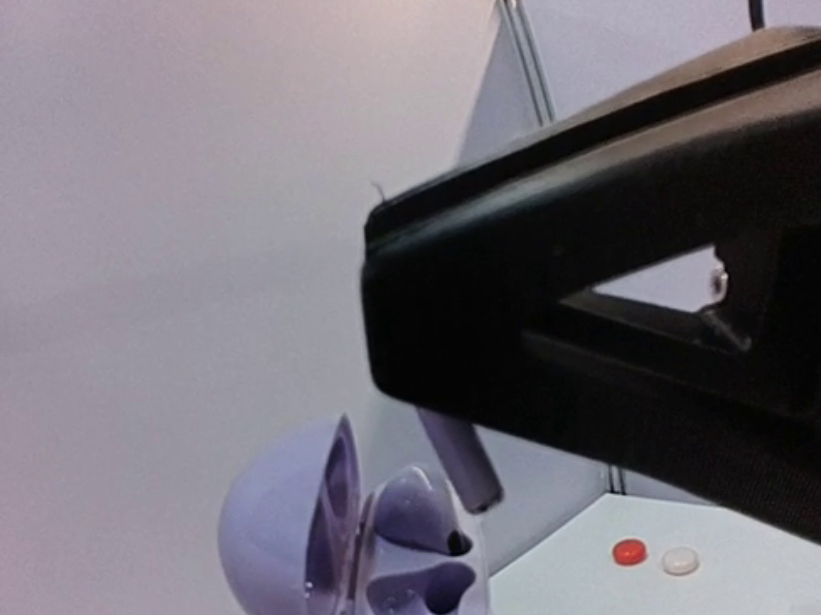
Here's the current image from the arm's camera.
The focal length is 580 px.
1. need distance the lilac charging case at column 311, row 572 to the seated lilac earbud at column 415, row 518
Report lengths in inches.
1.0
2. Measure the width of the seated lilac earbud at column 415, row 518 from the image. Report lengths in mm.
13
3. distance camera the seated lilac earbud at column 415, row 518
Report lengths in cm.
8.9
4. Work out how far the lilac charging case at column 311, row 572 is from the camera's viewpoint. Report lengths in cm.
6.8
